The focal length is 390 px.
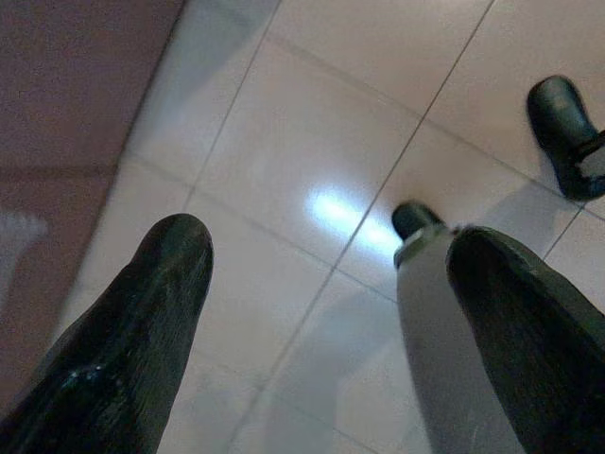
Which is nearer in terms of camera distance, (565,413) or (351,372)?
(565,413)

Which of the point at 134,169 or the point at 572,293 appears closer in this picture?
the point at 572,293

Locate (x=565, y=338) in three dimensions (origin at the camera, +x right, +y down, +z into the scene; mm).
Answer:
(44, 19, 63)

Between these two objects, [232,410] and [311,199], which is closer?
[311,199]

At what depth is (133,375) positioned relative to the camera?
0.198 feet

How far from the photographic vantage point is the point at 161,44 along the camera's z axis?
572 millimetres

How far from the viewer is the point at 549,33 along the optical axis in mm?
559

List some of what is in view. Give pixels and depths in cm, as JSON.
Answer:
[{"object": "tiled floor", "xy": [312, 123], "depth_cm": 63.0}]

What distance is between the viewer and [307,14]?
1.940ft

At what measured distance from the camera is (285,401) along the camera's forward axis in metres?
0.766

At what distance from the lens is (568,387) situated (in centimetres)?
6.2

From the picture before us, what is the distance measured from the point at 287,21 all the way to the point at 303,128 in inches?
6.54

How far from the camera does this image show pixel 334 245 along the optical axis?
0.672 m

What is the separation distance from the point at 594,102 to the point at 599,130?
4.2 cm

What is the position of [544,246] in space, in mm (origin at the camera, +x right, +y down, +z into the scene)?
(401, 34, 627)

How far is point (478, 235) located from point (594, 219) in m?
0.674

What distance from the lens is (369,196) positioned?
644 millimetres

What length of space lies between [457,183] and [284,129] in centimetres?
30.1
